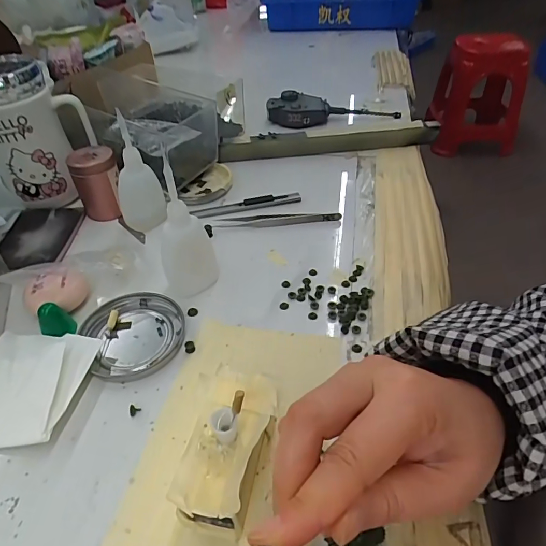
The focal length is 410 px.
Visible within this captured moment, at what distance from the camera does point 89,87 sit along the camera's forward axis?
55.4 centimetres

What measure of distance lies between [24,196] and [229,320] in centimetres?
27.5

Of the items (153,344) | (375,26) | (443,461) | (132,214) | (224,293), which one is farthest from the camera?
(375,26)

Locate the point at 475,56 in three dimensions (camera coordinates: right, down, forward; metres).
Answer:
(0.910, -0.973, 1.853)

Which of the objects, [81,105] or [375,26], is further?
[375,26]

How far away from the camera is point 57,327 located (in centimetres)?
31.4

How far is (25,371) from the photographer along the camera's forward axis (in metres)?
0.29

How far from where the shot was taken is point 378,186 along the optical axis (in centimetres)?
45.2

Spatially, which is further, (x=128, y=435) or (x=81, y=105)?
(x=81, y=105)

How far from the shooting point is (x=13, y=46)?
18.34 inches

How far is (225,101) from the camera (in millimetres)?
521

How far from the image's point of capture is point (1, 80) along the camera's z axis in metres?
0.37

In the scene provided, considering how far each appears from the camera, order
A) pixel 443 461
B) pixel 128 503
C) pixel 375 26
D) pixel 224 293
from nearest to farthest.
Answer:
pixel 443 461 → pixel 128 503 → pixel 224 293 → pixel 375 26

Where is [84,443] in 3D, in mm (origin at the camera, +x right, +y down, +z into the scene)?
(-118, 107, 259)

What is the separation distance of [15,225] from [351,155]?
0.39m

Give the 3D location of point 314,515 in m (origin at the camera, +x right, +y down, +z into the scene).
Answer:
(0.015, 0.084, 0.144)

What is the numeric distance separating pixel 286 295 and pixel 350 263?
7.2 centimetres

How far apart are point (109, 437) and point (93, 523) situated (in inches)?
1.93

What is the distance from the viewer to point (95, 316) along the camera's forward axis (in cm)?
33.2

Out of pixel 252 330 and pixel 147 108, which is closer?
pixel 252 330

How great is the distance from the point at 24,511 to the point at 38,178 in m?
0.32

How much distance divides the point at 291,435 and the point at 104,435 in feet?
0.52

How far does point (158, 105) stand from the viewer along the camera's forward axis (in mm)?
544
